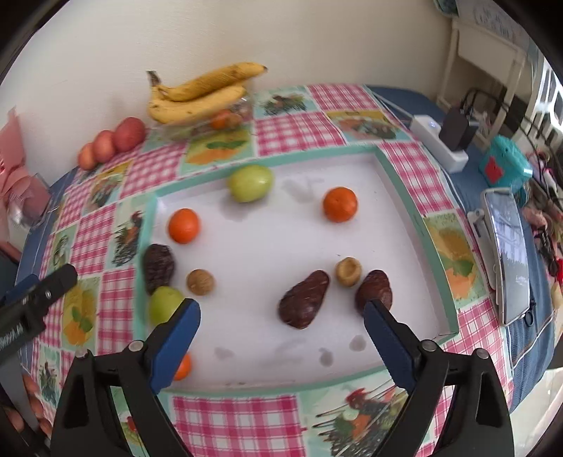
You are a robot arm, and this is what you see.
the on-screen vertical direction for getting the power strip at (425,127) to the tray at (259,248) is down
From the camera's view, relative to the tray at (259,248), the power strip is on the right.
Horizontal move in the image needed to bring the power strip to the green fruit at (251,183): left.
